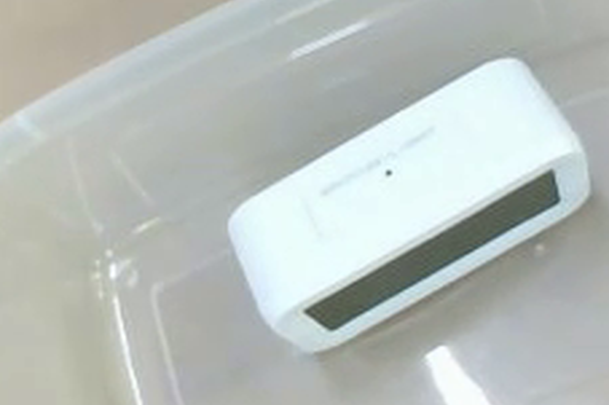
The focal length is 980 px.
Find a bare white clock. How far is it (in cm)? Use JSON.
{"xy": [403, 202], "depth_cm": 35.2}
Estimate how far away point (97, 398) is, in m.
0.422
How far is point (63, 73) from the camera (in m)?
0.498
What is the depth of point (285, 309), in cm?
35.1
